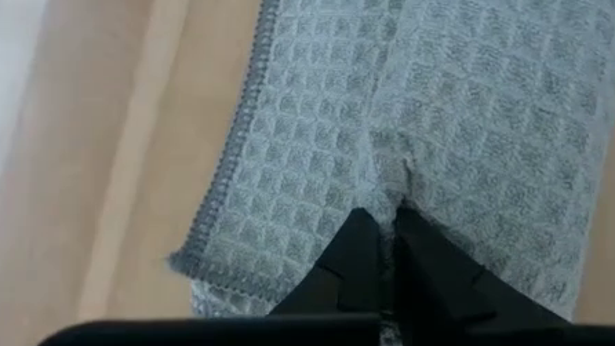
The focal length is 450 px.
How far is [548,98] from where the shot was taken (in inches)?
3.98

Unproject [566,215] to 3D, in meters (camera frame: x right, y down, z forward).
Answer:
(0.062, 0.010, 0.102)

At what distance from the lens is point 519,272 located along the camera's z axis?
102 millimetres

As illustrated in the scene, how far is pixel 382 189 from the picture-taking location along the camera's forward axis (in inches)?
4.32

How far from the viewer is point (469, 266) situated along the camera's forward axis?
0.07 m

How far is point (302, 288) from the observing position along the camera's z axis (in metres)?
0.07

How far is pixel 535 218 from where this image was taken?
10.2cm

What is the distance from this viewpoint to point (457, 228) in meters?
0.10

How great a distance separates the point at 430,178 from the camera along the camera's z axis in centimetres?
10.5

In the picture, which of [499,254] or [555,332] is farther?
[499,254]

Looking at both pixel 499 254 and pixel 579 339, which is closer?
pixel 579 339

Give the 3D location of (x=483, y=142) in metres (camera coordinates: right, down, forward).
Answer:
(0.042, -0.007, 0.103)

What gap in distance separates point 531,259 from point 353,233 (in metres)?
0.05

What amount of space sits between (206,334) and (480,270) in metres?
0.05

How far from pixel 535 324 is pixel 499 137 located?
58 mm

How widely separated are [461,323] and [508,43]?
0.242ft

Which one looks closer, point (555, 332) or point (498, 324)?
point (555, 332)

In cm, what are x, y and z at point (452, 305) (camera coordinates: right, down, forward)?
(2.1, 1.9, 6.2)

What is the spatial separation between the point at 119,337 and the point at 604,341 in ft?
0.12

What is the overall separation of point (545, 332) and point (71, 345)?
39mm

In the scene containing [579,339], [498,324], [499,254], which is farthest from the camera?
[499,254]

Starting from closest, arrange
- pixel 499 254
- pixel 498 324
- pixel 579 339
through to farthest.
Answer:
pixel 579 339 < pixel 498 324 < pixel 499 254

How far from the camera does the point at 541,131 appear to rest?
0.333 feet
